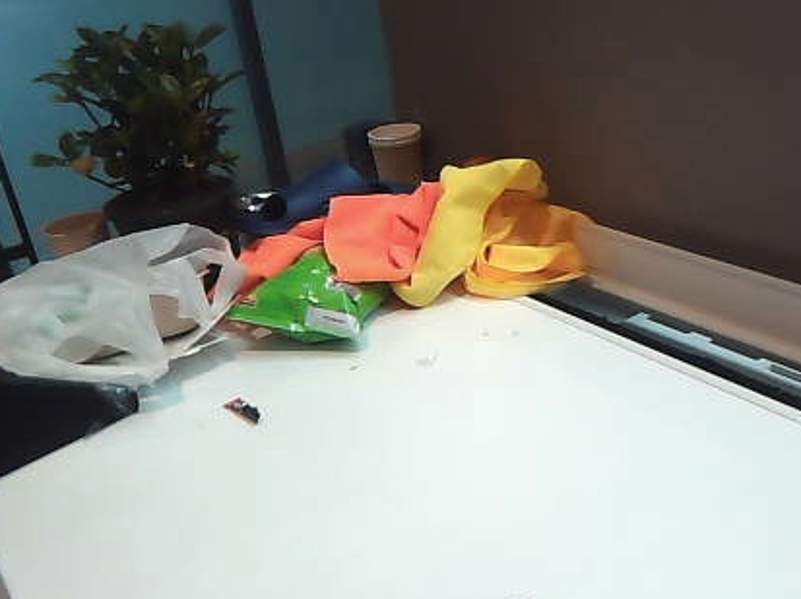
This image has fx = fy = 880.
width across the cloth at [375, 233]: 11.2 centimeters
